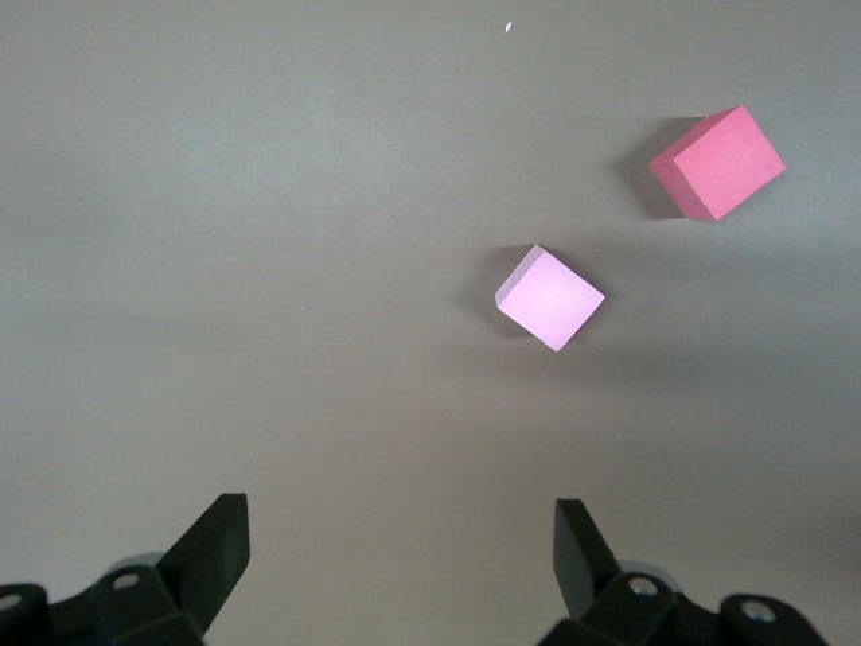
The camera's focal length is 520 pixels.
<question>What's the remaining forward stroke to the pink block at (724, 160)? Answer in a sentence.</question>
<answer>Along the gripper's pointing direction, the pink block at (724, 160) lies ahead of the fingertips by 0.240 metres.</answer>
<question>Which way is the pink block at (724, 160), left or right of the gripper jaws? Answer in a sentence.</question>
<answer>The side of the gripper that the pink block at (724, 160) is on is the right.</answer>
